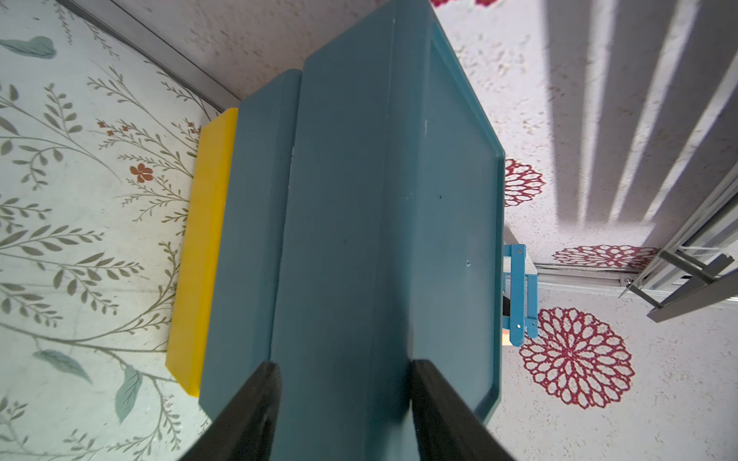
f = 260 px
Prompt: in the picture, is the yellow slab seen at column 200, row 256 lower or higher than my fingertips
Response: higher

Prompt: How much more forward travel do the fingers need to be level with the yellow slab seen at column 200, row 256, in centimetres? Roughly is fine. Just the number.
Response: 10

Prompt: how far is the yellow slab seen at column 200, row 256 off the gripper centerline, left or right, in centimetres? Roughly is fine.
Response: left by 11

